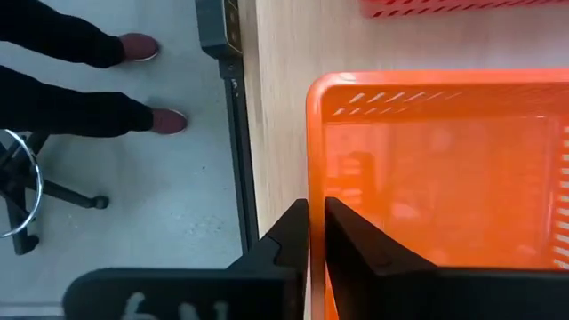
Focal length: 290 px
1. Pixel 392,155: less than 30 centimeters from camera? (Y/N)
Y
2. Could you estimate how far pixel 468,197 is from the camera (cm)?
16.4 centimeters.
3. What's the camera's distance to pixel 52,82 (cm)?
112.5 centimeters or so.
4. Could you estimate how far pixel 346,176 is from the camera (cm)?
Estimated at 16.0 centimeters.
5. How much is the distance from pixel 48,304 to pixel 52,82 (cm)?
I get 95.5 centimeters.
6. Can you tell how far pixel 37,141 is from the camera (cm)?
106.9 centimeters or so.
